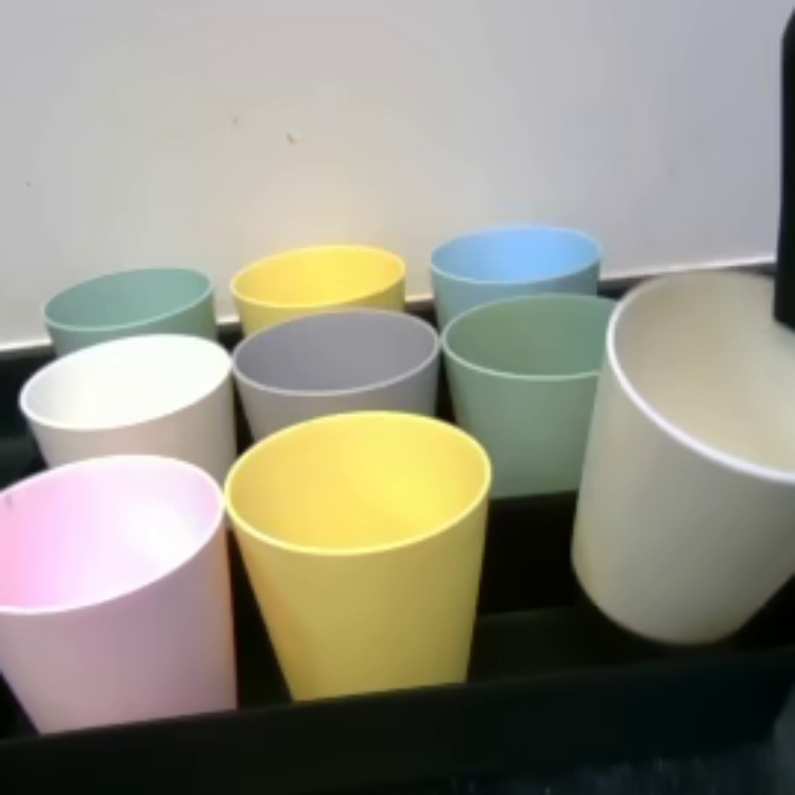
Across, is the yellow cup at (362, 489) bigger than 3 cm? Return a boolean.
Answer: True
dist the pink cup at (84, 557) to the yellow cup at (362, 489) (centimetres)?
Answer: 8.5
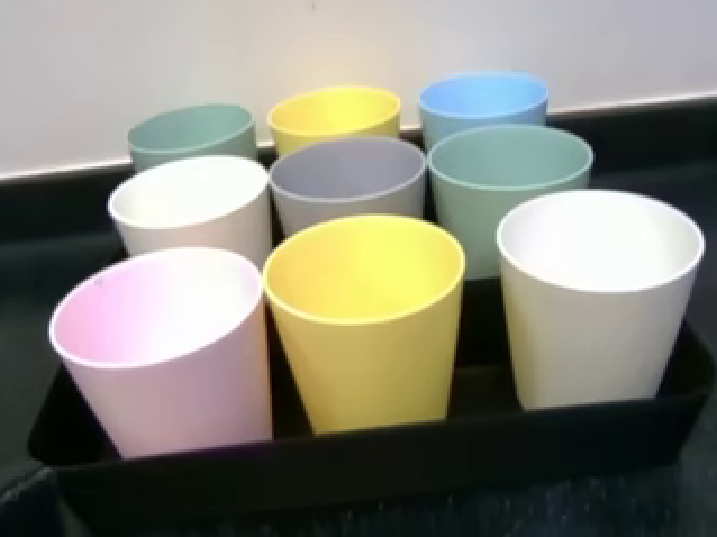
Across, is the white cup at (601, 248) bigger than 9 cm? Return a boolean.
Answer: False
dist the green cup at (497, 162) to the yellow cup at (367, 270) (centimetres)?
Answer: 11.6
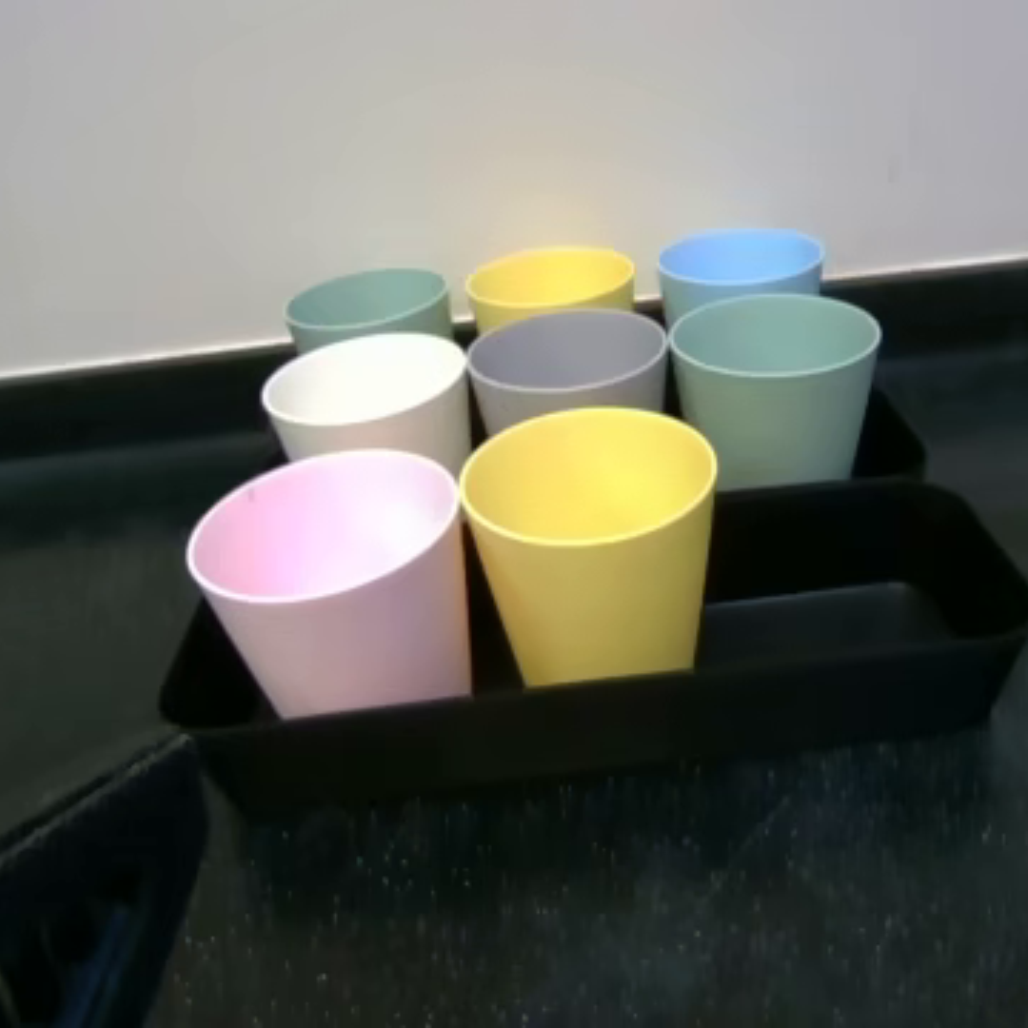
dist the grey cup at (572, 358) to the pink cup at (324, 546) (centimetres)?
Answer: 13.0
